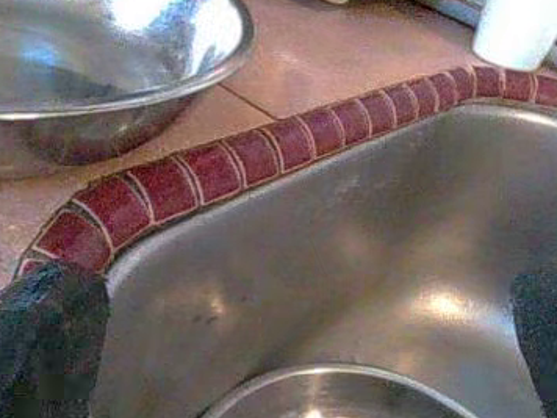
How far is the surface at (183, 64) away from the surface at (79, 50)? 4.3cm
Find the depth of the surface at (481, 74). 33.0cm
How far away from the viewer does the surface at (332, 185) sit? 25.5cm
Need depth of the surface at (171, 338) from the camera. 21.0cm
How far away from the viewer does the surface at (61, 317) sit? 7.8cm
Would the surface at (91, 104) be farther from the viewpoint than the surface at (79, 50)? No
